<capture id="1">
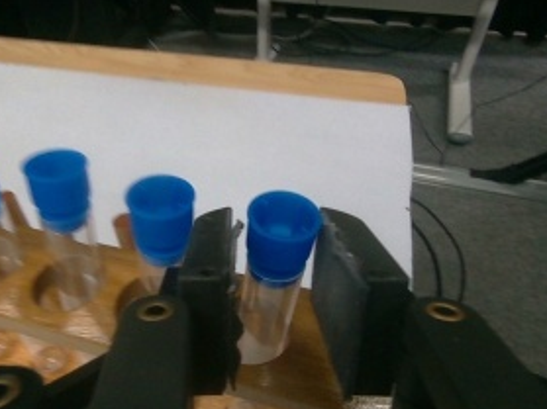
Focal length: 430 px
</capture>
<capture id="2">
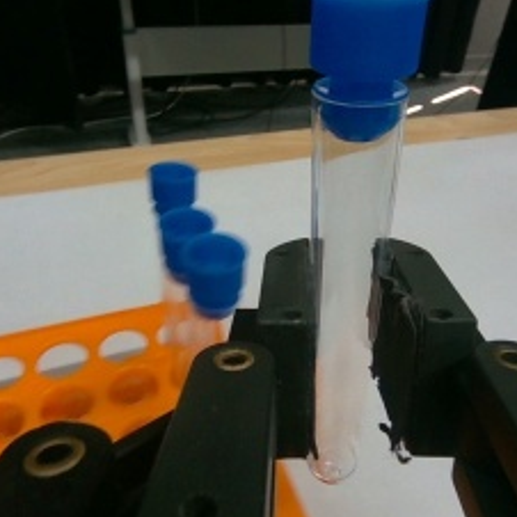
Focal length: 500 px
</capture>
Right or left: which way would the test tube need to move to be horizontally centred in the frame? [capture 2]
left

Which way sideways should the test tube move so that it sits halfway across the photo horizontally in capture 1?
right

